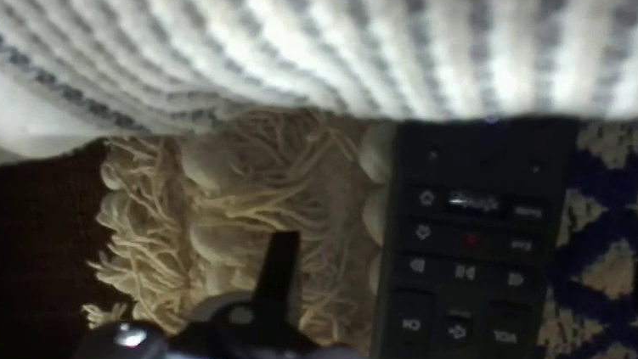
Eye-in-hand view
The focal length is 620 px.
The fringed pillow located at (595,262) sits 18 centimeters from the camera.
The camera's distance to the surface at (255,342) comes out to 11 centimeters.
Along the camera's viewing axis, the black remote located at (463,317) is 17 centimeters out.
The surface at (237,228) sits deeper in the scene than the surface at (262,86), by 9 centimeters.
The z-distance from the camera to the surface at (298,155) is 18 centimeters.
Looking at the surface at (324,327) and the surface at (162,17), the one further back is the surface at (324,327).
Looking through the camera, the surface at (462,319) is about 17 centimeters away.
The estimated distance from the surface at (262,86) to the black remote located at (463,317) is 11 centimeters.
